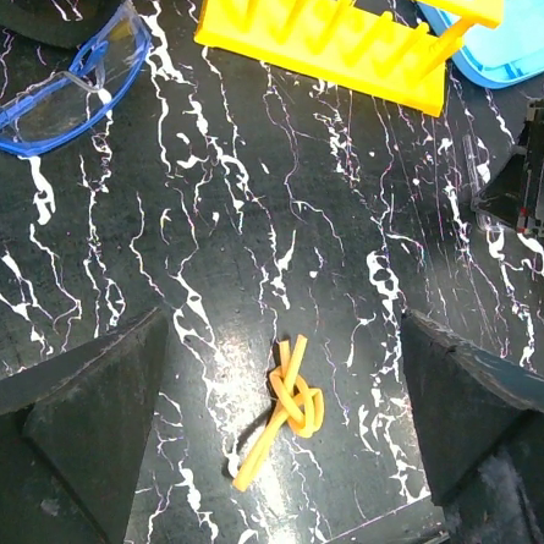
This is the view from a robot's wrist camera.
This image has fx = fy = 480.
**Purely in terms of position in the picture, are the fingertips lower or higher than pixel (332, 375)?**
higher

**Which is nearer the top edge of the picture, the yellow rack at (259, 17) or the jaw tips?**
the yellow rack at (259, 17)

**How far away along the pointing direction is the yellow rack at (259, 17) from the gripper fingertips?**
13.1in

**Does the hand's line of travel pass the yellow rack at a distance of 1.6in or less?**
no

